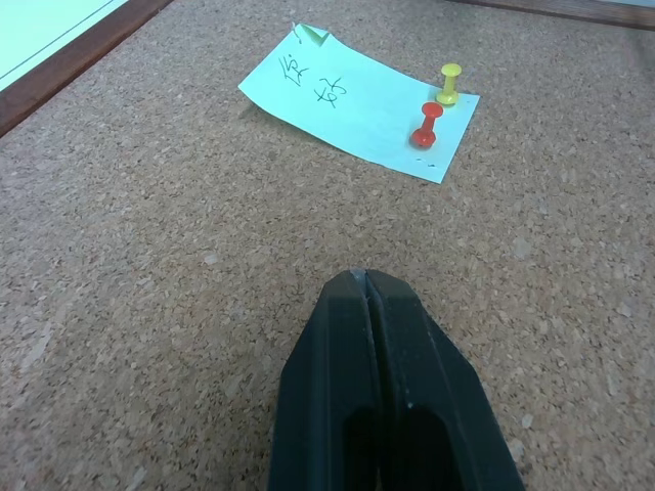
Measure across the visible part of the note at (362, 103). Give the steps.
Physical size ≈ 7.8 cm
Opposite edges: (263, 61), (459, 144)
Size in the image = √((459 − 263)² + (144 − 61)²) = 213 px
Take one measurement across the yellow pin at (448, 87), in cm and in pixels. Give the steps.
Physical size ≈ 1.4 cm
Opposite edges: (446, 106), (451, 64)
Size in the image = √((451 − 446)² + (106 − 64)²) = 42 px
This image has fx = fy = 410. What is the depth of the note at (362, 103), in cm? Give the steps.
Depth = focal length × physical size ÷ size in the image = 410 × 7.8 ÷ 213 = 15.0 cm
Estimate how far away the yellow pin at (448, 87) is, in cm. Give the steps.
Depth = focal length × physical size ÷ size in the image = 410 × 1.4 ÷ 42 = 13.7 cm
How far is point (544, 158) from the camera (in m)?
0.13
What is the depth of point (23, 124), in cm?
14.6
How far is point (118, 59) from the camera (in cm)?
17.0
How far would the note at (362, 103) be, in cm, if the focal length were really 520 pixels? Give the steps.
Depth = focal length × physical size ÷ size in the image = 520 × 7.8 ÷ 213 = 19.0 cm
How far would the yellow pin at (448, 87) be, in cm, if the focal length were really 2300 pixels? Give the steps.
Depth = focal length × physical size ÷ size in the image = 2300 × 1.4 ÷ 42 = 76.7 cm
